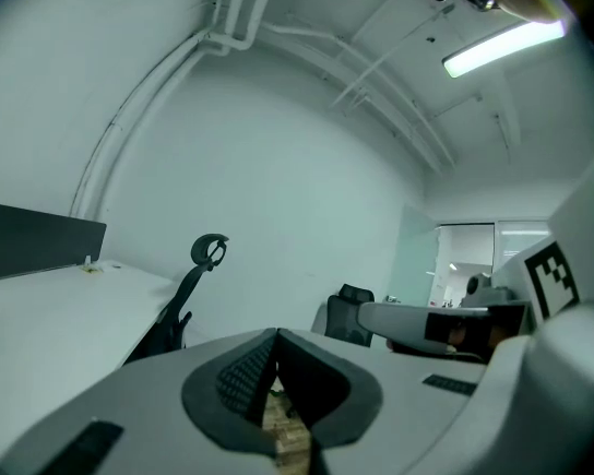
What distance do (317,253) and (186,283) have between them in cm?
119.1

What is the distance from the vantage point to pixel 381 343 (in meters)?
1.970

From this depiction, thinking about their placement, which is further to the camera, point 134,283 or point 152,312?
point 134,283

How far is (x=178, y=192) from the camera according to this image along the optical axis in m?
0.965

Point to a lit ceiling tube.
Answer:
[501,46]

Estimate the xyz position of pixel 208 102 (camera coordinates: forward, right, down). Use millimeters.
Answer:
(1040, -688, -1139)

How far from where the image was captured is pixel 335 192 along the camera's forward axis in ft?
5.395

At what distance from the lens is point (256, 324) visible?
126.1 centimetres

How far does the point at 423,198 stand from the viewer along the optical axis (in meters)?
2.548

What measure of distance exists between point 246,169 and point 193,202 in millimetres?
476

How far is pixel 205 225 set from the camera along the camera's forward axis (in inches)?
42.26

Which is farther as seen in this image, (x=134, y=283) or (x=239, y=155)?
(x=239, y=155)

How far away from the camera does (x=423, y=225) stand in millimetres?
2382

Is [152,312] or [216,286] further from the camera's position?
[216,286]

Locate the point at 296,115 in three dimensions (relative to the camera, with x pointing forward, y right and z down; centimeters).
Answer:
(146.4, 2.3, -121.9)

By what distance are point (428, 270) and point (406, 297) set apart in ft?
2.474

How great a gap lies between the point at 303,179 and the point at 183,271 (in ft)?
4.069

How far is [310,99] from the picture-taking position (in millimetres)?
1556
